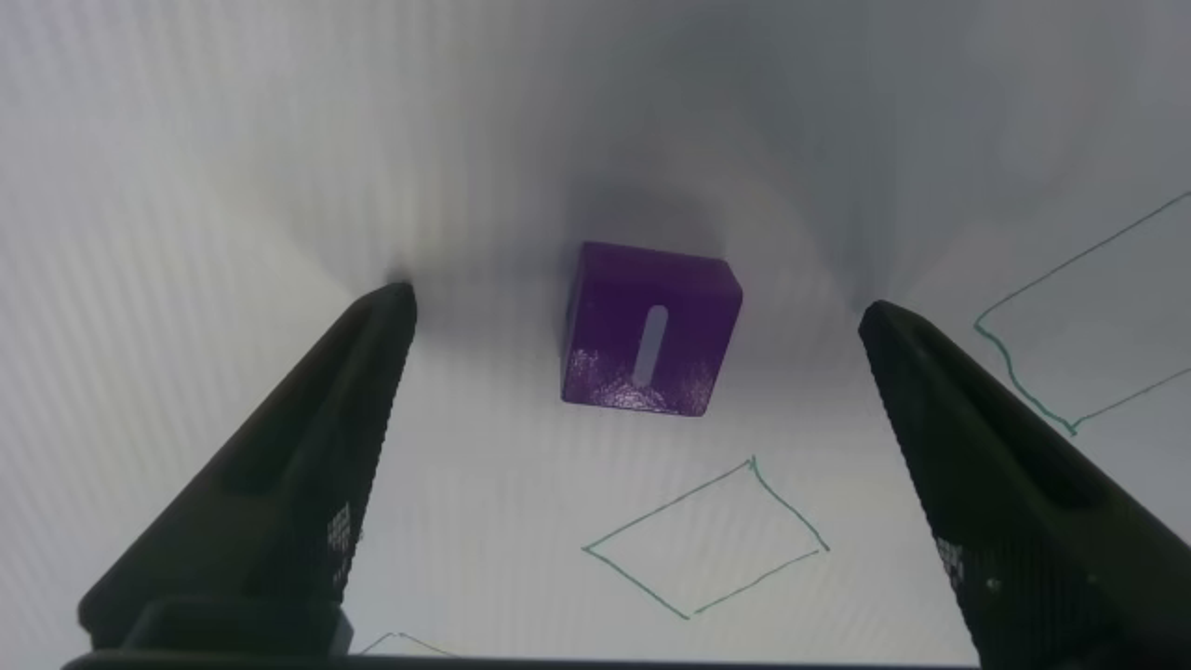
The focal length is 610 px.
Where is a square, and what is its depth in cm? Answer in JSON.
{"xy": [726, 536], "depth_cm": 16.6}
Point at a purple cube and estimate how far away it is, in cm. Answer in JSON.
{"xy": [655, 298], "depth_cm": 11.0}
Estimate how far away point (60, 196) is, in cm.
11.3
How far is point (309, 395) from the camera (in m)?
0.09
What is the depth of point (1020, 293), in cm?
13.0
